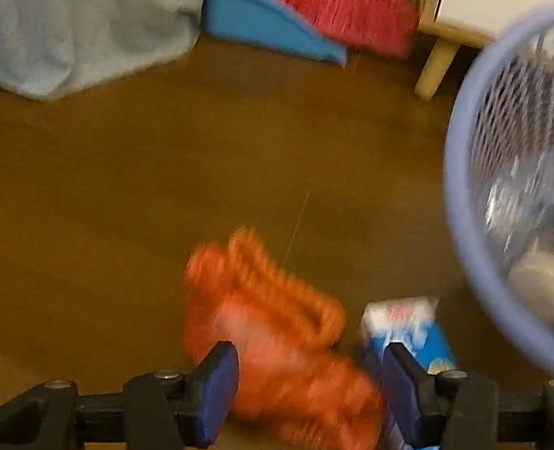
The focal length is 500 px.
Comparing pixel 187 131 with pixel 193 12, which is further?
pixel 193 12

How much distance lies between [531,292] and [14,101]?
0.630 metres

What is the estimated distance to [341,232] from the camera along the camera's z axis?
458 mm

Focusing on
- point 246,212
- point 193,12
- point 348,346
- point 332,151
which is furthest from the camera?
point 193,12

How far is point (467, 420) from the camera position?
0.072m

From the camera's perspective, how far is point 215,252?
324 mm

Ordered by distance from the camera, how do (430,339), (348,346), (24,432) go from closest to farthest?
(24,432) < (430,339) < (348,346)

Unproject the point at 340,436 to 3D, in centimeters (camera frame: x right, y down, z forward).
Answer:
(3.7, 13.0, 28.2)

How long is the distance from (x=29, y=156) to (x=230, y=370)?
48.1 cm

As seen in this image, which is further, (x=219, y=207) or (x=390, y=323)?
(x=219, y=207)

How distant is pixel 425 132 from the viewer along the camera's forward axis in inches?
24.15

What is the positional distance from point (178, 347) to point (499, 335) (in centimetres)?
26.3

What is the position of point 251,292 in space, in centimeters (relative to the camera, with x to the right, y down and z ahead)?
(-1.6, 4.1, 29.9)

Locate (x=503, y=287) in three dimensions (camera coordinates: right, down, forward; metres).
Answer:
(0.113, 0.031, 0.228)

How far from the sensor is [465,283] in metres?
0.424

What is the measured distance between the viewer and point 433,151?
0.583 metres

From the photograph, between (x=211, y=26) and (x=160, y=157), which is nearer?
(x=160, y=157)

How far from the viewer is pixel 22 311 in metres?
0.353

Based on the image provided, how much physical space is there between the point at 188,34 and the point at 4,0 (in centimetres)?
29.3

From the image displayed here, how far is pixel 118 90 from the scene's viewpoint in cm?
61.6

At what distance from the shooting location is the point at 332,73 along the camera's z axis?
0.714 meters

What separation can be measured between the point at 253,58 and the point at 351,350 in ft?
1.670

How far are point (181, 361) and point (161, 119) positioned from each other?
330 mm
